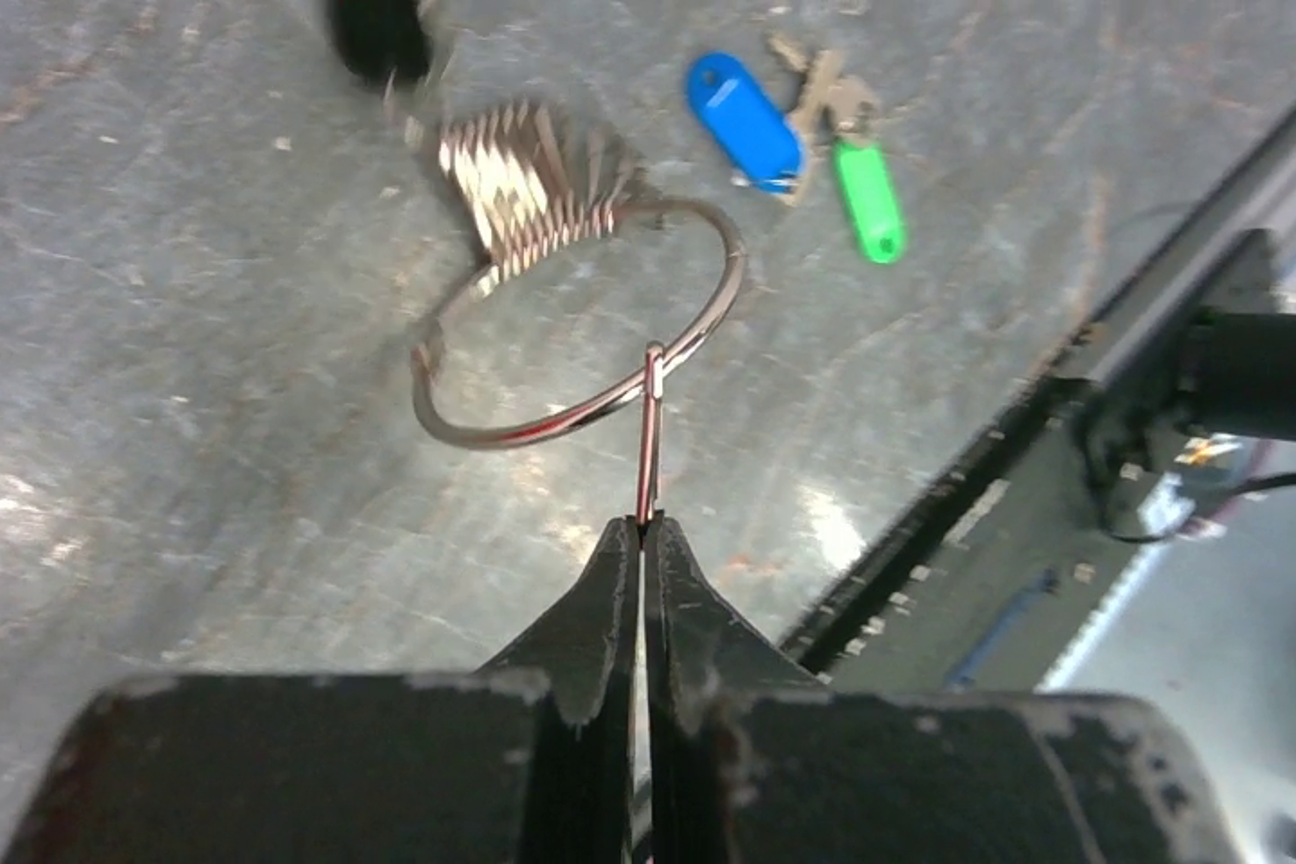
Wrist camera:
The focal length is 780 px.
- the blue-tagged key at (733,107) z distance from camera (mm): 238
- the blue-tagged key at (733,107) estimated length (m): 0.046
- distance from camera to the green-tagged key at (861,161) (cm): 27.1
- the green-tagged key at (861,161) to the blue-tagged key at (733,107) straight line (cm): 5.8
